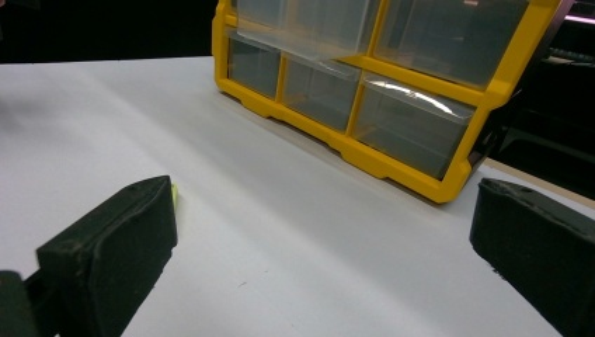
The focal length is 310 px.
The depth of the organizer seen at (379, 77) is 316 mm.
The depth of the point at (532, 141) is 1026 mm.
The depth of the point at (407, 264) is 243 mm.
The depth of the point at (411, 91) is 297 mm.
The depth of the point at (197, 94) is 483 mm.
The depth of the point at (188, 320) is 176 mm.
